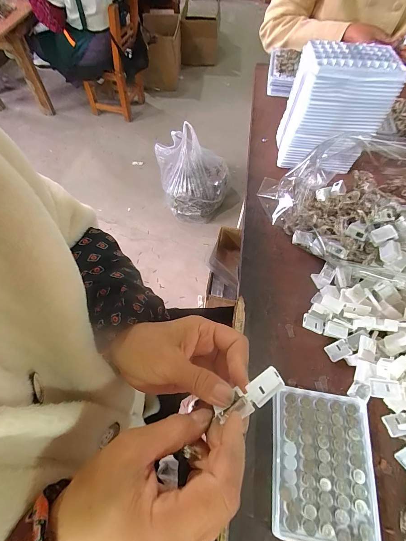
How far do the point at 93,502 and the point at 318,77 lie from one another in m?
0.510

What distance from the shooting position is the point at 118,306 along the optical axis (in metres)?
0.244

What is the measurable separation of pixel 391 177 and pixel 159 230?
102.4cm

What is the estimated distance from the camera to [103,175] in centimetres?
151.5

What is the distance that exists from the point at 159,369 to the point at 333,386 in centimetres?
23.4

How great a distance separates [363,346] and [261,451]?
6.75 inches

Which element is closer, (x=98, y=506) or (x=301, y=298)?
(x=98, y=506)

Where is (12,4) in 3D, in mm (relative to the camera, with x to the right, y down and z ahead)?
(-979, -1361, 1299)

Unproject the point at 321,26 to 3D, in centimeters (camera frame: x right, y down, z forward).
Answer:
(31.6, -65.4, 71.8)

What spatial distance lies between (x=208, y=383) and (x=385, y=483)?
0.243m

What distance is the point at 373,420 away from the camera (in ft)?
1.006

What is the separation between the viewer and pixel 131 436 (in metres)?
0.173

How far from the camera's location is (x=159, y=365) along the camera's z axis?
0.675 ft

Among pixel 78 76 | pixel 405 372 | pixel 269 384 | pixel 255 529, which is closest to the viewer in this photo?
pixel 269 384

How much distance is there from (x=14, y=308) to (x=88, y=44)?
5.831ft

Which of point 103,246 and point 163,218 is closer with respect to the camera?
point 103,246

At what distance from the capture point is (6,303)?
0.195m

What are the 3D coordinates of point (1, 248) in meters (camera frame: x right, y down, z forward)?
(-0.148, -0.016, 0.186)

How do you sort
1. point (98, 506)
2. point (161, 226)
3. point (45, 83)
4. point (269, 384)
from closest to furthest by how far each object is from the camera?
point (98, 506), point (269, 384), point (161, 226), point (45, 83)

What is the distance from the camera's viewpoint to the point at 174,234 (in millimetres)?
1281

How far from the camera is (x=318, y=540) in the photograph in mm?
247

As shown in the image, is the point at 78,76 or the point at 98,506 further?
the point at 78,76

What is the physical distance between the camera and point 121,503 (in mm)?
148
